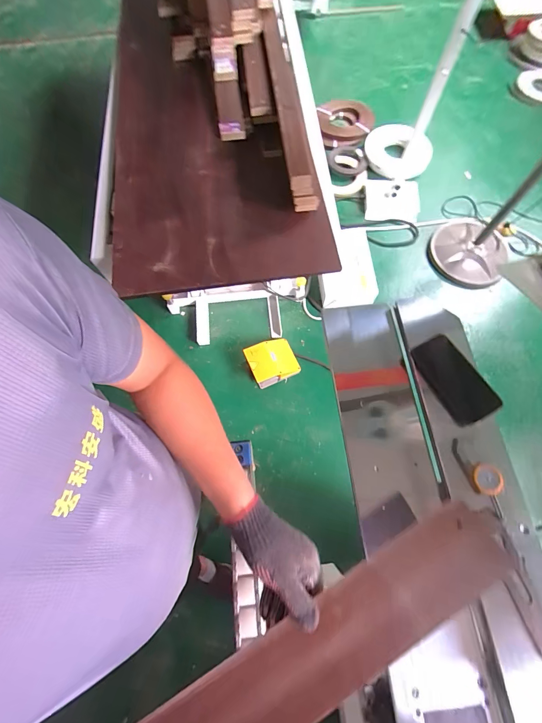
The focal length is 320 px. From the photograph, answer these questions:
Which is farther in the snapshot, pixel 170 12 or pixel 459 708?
pixel 170 12

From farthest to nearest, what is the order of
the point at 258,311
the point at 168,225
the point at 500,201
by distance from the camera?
the point at 500,201
the point at 258,311
the point at 168,225

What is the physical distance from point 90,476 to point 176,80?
4.233ft

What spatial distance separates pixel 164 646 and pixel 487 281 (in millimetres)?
2181

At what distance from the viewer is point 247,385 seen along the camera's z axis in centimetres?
150.7

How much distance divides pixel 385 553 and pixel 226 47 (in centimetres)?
113.9

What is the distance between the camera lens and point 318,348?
1585mm

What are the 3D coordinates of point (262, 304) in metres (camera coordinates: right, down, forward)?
(-0.046, -0.293, 1.659)

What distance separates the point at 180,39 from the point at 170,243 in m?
0.764

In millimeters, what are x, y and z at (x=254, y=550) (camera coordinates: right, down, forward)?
(-19, 219, 373)

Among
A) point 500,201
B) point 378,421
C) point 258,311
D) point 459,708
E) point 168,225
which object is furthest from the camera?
point 378,421

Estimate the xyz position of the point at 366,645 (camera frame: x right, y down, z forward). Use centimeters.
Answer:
(10.4, 30.9, 35.0)

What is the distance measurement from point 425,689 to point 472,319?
5.823 ft

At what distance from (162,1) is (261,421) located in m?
1.468

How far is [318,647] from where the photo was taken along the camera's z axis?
0.360 m

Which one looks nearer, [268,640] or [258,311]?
[268,640]

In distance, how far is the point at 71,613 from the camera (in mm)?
252

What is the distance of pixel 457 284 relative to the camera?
1756mm

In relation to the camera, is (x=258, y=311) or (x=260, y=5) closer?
(x=260, y=5)

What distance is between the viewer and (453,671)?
46.4 cm

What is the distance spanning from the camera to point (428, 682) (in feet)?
1.473

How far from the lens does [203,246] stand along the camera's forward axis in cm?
85.3

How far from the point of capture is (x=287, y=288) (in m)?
1.617
